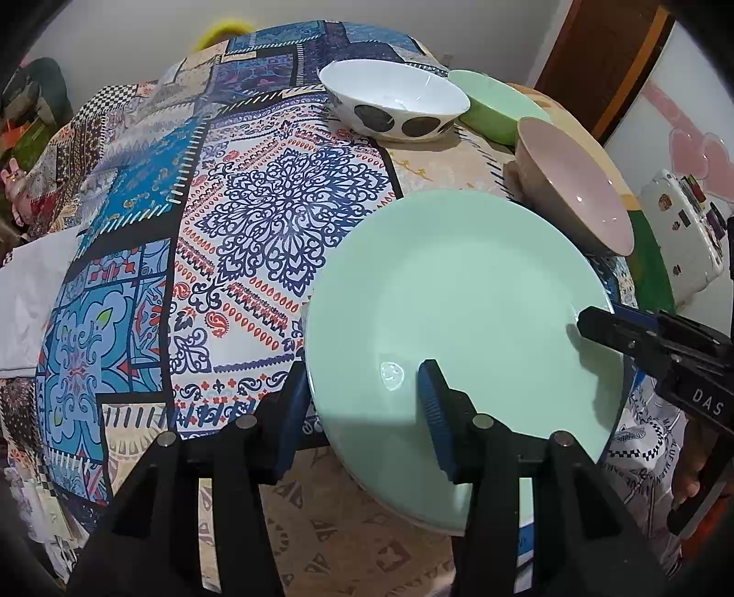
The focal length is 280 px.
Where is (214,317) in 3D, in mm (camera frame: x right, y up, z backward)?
(-94, -13, -154)

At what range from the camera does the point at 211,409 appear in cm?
13.2

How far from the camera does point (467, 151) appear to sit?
22.7 centimetres

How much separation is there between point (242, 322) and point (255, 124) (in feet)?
0.711

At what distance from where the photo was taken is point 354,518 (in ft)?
0.349

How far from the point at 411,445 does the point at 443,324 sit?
0.196ft

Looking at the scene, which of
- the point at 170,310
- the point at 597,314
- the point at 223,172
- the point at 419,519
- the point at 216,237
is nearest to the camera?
the point at 419,519

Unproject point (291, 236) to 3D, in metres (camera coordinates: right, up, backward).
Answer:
(-0.049, 0.039, -0.175)

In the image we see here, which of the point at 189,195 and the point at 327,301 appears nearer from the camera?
the point at 327,301

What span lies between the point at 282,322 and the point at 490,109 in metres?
0.280

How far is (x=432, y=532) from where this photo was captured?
0.104m

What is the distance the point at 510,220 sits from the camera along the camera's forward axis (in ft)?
0.514

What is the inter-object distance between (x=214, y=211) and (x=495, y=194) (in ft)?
0.733

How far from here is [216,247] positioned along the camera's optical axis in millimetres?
172

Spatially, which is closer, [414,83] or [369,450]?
[369,450]

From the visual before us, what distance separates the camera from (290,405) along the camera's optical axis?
89 millimetres

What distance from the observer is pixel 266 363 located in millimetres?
146

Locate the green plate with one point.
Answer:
(464,331)
